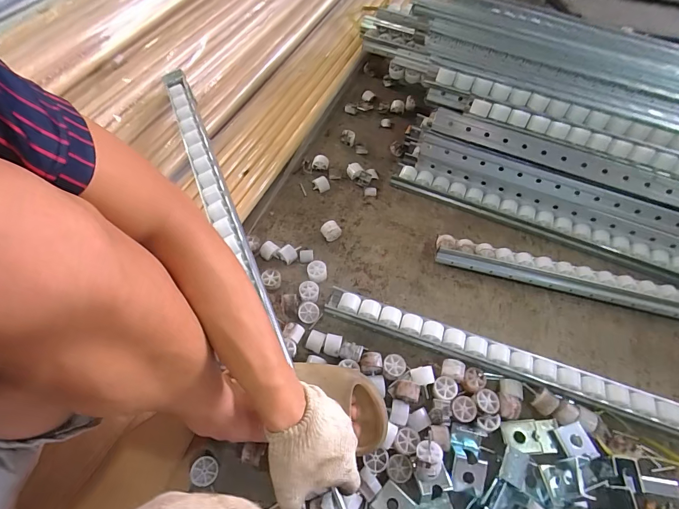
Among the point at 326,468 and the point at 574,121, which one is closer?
the point at 326,468

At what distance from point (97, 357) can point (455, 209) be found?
2.204ft

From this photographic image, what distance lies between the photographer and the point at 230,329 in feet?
1.071

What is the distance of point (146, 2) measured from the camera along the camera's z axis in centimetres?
96.9

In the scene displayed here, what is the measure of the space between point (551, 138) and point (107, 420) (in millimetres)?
836

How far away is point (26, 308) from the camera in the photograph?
0.537 ft

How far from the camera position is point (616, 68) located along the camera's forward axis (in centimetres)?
71.2

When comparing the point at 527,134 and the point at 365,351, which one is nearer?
the point at 365,351

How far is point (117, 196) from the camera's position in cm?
26.7

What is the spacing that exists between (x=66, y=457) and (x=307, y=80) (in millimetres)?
923

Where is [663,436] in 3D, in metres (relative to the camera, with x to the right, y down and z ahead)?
(0.498, 0.280, 0.543)

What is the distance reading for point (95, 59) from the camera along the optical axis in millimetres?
775

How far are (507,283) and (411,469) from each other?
1.189 ft

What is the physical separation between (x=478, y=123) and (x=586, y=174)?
21.3 centimetres

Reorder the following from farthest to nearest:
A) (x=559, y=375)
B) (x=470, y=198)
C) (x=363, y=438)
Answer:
(x=470, y=198), (x=559, y=375), (x=363, y=438)

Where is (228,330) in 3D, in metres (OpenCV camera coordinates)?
(-0.103, 0.070, 0.326)

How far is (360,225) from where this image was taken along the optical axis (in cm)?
72.2

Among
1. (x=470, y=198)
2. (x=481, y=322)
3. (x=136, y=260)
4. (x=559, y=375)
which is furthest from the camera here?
(x=470, y=198)

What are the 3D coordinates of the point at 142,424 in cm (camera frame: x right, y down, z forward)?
(-28.0, 24.1, 50.1)

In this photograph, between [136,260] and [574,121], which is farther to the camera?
[574,121]

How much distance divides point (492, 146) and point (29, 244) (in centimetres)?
70.3

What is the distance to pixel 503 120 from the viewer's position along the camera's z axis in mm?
655

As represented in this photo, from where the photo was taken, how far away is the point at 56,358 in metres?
0.199
